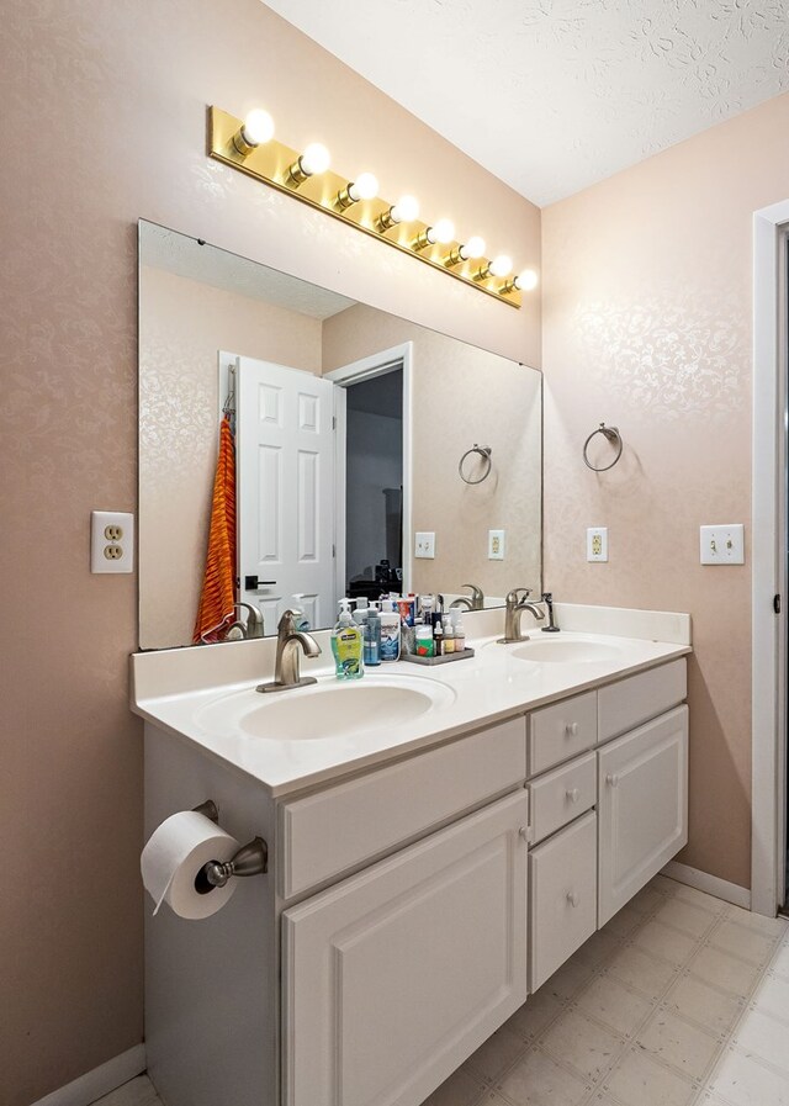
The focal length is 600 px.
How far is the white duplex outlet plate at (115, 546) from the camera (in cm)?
116.6
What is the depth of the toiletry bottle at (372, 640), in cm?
153.3
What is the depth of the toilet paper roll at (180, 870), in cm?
84.0
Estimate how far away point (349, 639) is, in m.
1.371
